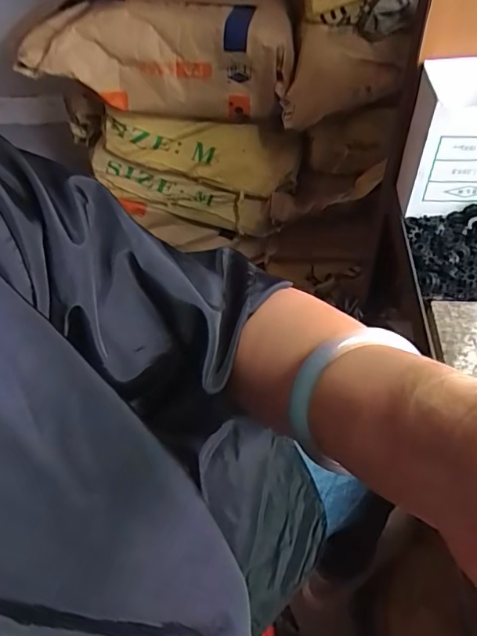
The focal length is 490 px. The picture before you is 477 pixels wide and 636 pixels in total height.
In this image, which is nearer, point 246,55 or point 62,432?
point 62,432

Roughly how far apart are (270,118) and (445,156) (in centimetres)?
58.4

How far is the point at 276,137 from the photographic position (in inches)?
41.86

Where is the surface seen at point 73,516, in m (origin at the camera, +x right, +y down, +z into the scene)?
(-0.078, 0.093, 0.228)

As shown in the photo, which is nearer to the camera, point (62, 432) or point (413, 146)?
point (62, 432)

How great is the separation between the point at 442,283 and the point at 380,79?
0.644 m

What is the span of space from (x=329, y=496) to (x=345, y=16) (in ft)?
2.807

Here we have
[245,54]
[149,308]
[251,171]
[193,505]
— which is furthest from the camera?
[251,171]

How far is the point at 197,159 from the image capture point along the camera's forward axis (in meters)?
1.107

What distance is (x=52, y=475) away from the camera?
219 mm

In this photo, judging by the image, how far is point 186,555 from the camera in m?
0.302

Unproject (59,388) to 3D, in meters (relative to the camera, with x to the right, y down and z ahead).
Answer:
(-0.081, 0.032, 0.218)

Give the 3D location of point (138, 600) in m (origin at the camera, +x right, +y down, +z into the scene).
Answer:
(-0.054, 0.152, 0.262)

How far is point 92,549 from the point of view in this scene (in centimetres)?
23.7

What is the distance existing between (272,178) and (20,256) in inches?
38.13

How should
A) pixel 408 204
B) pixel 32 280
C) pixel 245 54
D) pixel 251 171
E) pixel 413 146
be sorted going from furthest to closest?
pixel 251 171 → pixel 245 54 → pixel 408 204 → pixel 413 146 → pixel 32 280

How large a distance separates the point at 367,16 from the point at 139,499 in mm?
946

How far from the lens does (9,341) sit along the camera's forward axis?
0.658 feet

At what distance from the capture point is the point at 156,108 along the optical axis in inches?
38.91

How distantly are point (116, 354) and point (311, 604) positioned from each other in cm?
73.0

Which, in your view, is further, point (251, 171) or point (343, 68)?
point (251, 171)

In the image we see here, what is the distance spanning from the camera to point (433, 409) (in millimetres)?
159

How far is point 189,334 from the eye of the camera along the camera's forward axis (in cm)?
26.7
